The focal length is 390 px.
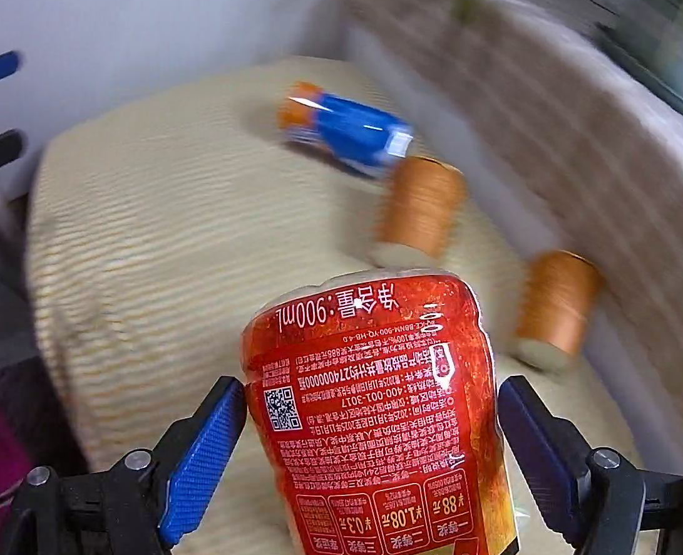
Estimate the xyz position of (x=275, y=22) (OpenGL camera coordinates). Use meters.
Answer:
(-0.103, 0.367, -0.465)

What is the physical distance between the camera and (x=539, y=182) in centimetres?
30.7

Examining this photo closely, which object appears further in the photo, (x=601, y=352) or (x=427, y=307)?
(x=601, y=352)

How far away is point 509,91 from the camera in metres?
0.297

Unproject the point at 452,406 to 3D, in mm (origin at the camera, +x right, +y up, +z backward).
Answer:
(27, -32, -89)

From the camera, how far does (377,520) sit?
82 mm

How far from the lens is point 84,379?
0.236 m

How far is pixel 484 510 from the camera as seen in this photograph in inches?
3.30

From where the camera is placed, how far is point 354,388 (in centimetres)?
9.0

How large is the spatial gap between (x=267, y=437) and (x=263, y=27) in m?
0.553

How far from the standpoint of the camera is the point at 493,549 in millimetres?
81

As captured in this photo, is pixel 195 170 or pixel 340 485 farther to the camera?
pixel 195 170

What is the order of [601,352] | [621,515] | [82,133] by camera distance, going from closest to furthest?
[621,515], [601,352], [82,133]

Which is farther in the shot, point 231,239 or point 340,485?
point 231,239

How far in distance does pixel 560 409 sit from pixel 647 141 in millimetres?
225

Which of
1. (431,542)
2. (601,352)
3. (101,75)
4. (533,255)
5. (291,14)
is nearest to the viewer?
(431,542)

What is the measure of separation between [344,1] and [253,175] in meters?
0.334

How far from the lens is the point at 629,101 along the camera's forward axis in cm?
20.3

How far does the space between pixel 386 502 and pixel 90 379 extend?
0.252 m

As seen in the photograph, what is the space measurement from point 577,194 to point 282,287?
0.256 metres

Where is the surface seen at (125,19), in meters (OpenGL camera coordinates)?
(-0.284, 0.326, -0.353)

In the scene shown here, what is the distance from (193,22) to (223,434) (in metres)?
0.524

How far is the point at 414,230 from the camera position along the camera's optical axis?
0.921ft
